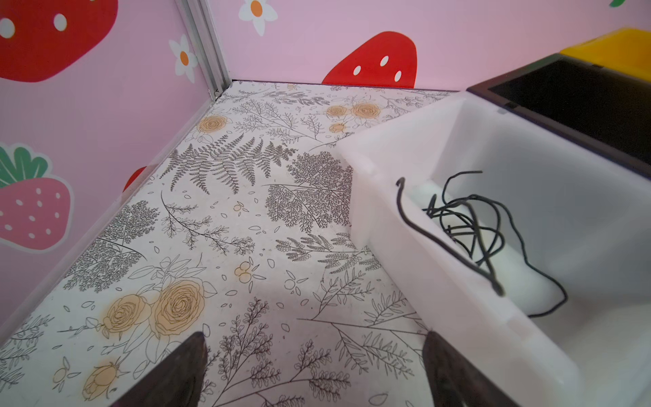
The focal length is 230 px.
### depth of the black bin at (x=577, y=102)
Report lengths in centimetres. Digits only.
20.6

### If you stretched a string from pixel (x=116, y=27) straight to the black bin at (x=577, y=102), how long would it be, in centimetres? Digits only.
48.9

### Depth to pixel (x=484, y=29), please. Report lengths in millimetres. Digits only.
316

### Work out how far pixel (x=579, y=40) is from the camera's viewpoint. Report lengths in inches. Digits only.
12.0

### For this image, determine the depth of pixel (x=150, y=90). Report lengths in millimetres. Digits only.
320

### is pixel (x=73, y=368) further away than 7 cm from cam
yes

